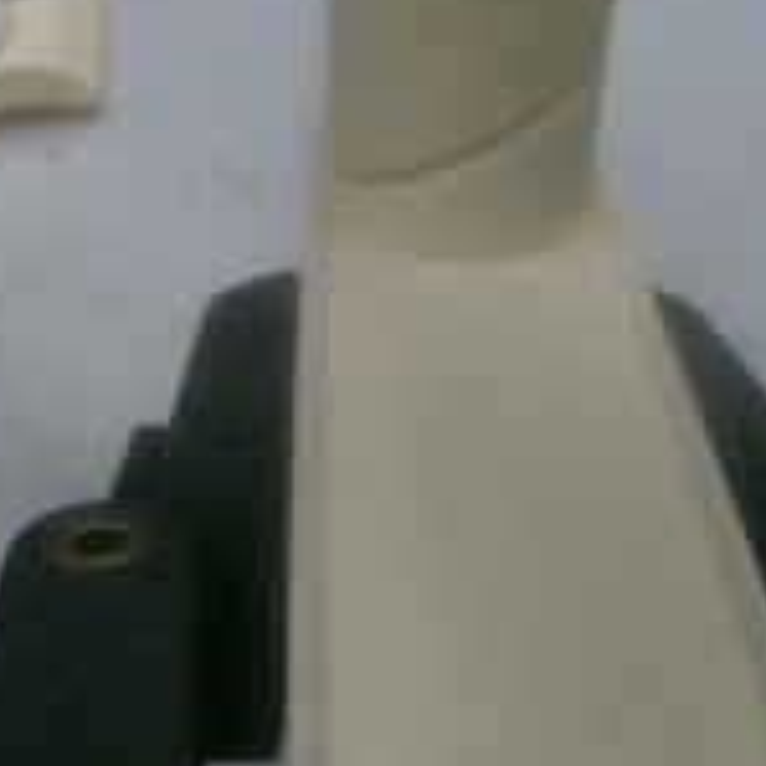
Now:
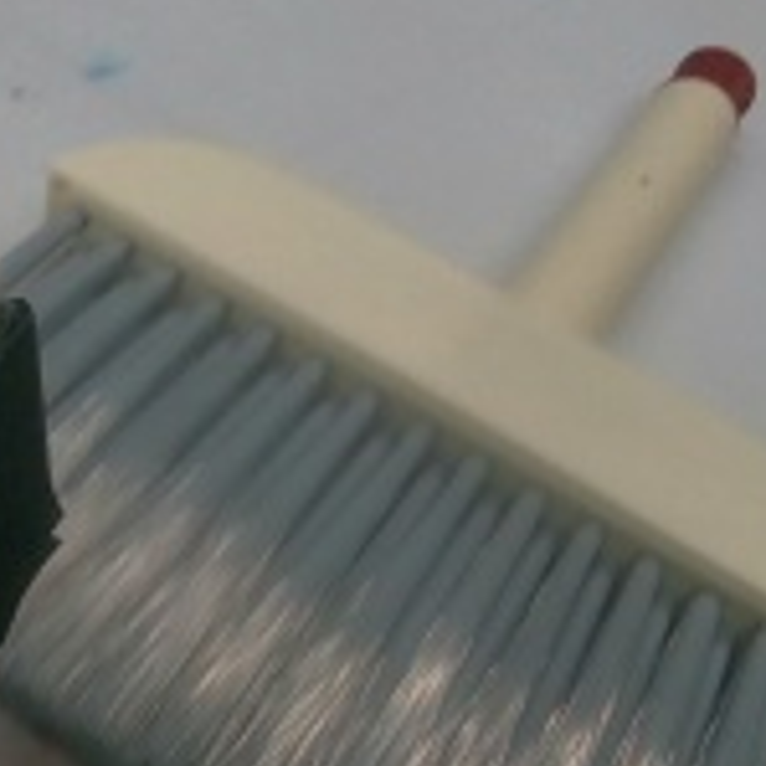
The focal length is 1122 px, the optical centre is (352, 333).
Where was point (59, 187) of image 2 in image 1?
hidden
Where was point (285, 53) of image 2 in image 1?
[720, 230]
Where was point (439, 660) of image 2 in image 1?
out of view
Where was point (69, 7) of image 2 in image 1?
hidden
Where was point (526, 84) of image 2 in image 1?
out of view
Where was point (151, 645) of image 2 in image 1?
out of view
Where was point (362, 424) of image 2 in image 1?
out of view
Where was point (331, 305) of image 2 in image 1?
out of view
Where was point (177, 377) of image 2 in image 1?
hidden
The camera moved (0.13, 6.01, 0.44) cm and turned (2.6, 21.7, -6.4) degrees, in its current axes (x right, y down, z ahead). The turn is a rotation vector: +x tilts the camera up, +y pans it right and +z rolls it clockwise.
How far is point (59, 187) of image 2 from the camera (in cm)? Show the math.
Match in image 1: hidden, so can't triangulate
Estimated depth ≈ 18.4 cm
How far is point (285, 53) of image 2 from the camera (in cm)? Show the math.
Match in image 1: (720, 230)
Lens distortion: small
With the camera's turn undone = (720, 230) rotated by (-2.6, -21.7, 6.4) degrees = (289, 302)
Disparity in y = 302 - 53 = 249 px
Pixels from centre = 302 - 333 = -31 px
Depth = (focal length * move down - pixels from centre * move ahead) / disparity = (1122 * 6.01 - (-31) * 0.44) / 249 = (6743.22 - (-13.64)) / 249 = 6756.86 / 249 = 27.1 cm
